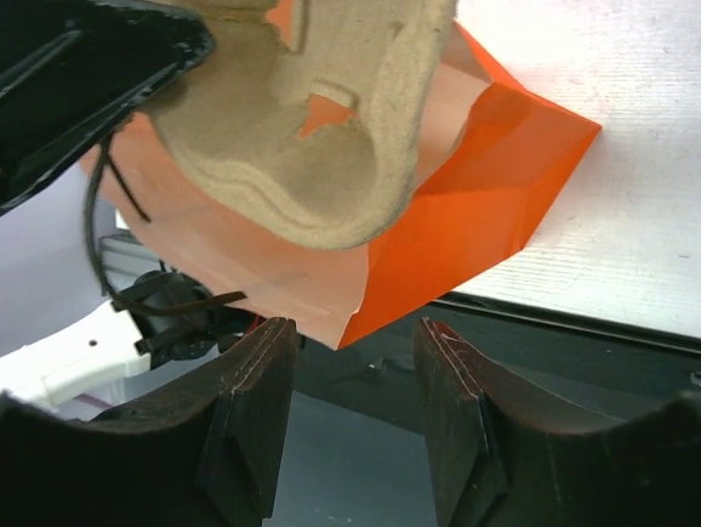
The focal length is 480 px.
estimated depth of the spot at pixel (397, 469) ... 19.3 inches
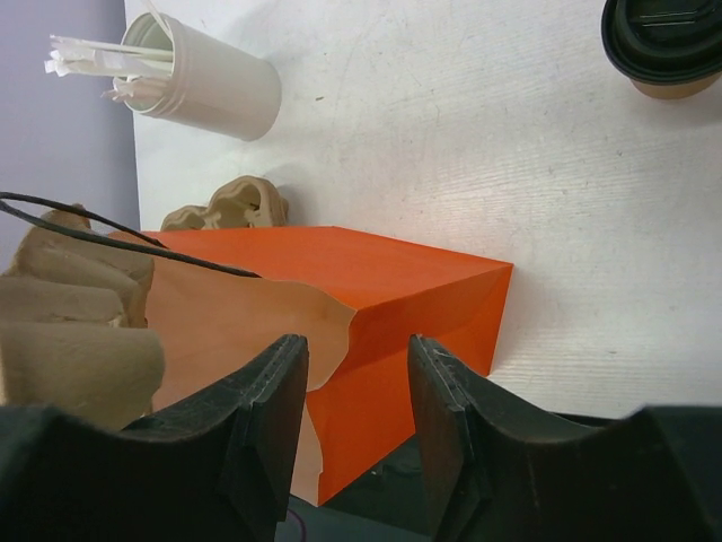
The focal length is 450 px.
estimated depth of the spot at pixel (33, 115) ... 25.6 inches
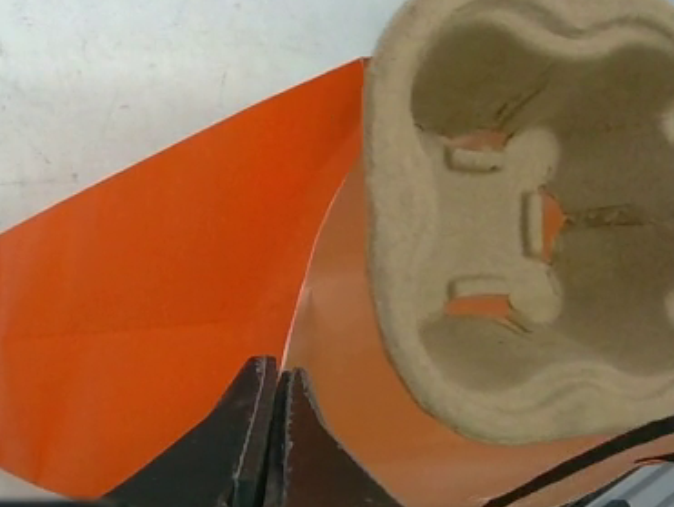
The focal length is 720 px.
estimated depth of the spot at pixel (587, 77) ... 7.0 inches
